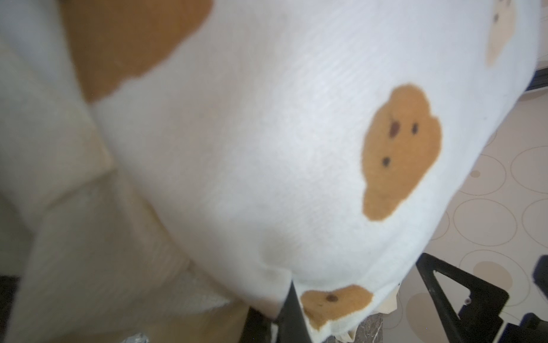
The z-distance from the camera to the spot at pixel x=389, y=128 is 6.5 cm.
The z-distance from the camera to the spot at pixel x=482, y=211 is 48.8 cm.
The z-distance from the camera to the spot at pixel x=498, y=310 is 17.9 cm.
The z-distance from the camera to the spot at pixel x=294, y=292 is 7.3 cm.
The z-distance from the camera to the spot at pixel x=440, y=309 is 18.0 cm.
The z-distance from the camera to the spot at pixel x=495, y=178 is 49.2 cm.
